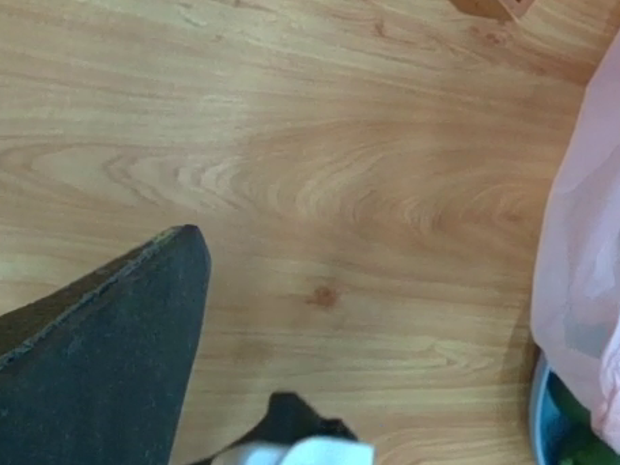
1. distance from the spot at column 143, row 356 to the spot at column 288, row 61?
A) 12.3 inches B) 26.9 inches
A) 12.3 inches
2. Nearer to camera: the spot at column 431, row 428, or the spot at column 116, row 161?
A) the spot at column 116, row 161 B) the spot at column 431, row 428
A) the spot at column 116, row 161
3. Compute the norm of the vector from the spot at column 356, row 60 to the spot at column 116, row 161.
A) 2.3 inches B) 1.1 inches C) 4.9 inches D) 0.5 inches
C) 4.9 inches
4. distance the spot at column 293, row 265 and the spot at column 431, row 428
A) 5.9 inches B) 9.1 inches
A) 5.9 inches
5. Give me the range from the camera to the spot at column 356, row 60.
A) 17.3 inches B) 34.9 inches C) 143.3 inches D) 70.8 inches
A) 17.3 inches
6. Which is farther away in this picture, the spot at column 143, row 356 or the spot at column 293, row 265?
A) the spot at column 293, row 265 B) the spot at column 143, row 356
A) the spot at column 293, row 265
